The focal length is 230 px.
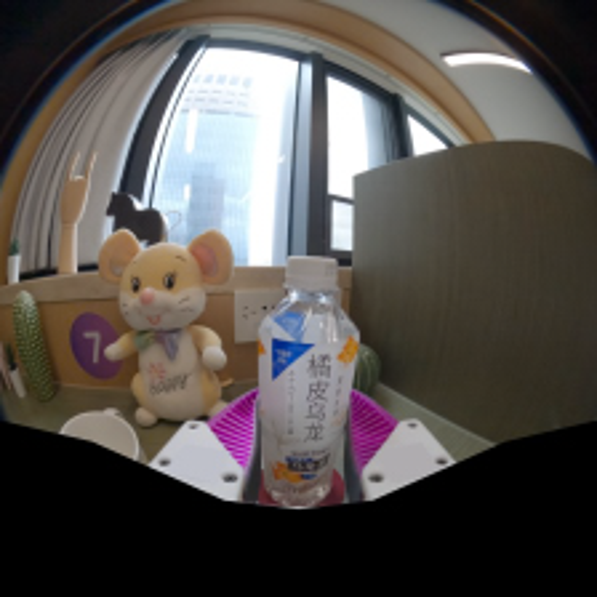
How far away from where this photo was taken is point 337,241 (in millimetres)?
1100

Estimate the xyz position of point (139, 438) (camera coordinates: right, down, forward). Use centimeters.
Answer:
(-20.6, 18.2, 20.1)

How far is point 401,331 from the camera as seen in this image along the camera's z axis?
35.5 cm

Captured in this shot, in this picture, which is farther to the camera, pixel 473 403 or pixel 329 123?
pixel 329 123

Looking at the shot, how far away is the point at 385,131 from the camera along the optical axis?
1.22 meters

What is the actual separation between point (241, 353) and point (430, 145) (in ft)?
7.13

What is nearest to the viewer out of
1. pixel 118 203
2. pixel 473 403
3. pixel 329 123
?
pixel 473 403

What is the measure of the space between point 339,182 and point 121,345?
3.827 feet

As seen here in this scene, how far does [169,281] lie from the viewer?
23.8 cm

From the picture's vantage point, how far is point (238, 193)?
942mm

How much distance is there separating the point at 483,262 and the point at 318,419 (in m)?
0.27

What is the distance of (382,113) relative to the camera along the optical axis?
3.901ft

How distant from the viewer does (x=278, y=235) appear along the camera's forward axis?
1.08 metres

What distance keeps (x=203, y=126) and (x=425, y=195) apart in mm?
1020

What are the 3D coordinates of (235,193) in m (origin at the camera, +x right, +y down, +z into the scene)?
(-0.281, -0.464, 0.936)

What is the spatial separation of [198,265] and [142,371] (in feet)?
0.52

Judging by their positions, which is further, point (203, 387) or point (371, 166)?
point (371, 166)

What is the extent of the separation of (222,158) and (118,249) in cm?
85.9

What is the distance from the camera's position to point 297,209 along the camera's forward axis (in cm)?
103.0

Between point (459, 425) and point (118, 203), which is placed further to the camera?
point (118, 203)

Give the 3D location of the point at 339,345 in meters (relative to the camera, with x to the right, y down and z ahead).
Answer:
(0.020, 0.024, 0.114)

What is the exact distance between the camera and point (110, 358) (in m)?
0.22

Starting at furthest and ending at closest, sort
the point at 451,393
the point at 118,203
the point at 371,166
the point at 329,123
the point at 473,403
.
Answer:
the point at 371,166 → the point at 329,123 → the point at 118,203 → the point at 451,393 → the point at 473,403
